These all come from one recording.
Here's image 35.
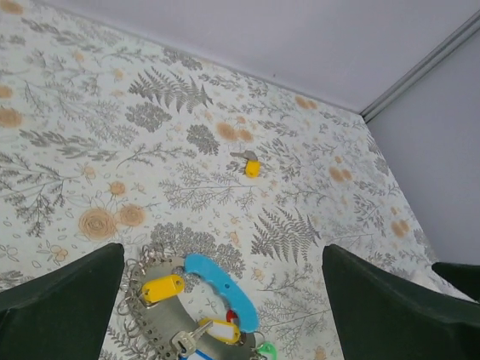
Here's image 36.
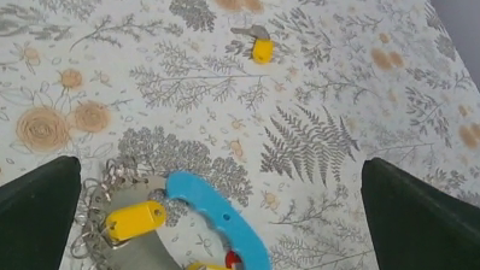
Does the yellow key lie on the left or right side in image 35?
left
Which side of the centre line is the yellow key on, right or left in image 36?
left
